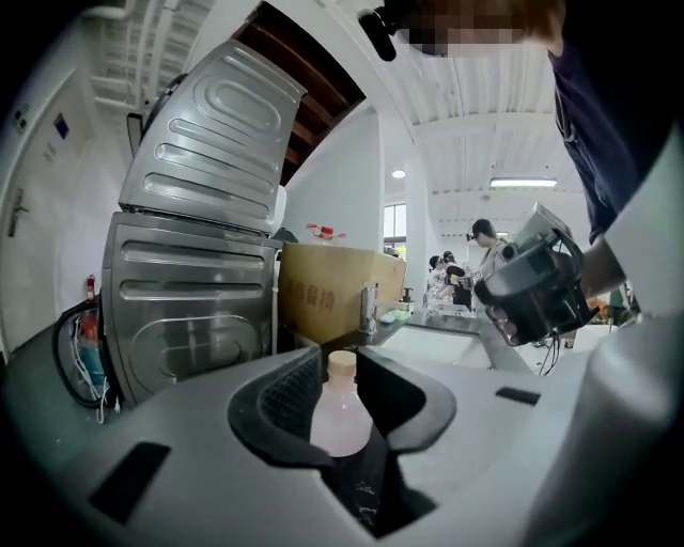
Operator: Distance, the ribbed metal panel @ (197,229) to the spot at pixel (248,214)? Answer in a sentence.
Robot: The straight-line distance between the ribbed metal panel @ (197,229) and the spot at pixel (248,214) is 16.5 cm.
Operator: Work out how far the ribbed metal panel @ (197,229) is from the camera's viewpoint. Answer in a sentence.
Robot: The range from the camera to the ribbed metal panel @ (197,229) is 34.1 cm.
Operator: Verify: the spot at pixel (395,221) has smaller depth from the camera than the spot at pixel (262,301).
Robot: no
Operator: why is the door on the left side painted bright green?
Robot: it isn't green, the door on the left is white.
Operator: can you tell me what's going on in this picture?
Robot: it's a fisheye view from a gripper with a small bottle between its dark jaws, in a white room with stacked metal appliances, a box, a sink, and some people in the background.
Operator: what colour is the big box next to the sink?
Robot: the box is a tan, cardboard brown.
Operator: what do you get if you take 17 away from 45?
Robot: 45 minus 17 is 28.
